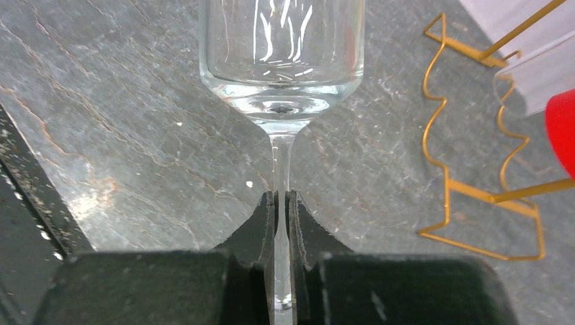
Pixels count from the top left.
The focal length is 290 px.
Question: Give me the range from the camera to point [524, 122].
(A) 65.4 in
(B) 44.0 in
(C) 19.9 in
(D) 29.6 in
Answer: (C) 19.9 in

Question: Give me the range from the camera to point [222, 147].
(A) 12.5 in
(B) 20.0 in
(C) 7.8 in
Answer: (A) 12.5 in

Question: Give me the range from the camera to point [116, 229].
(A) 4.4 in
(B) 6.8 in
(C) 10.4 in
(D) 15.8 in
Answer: (C) 10.4 in

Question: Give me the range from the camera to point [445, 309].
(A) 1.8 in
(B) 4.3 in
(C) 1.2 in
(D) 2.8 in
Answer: (C) 1.2 in

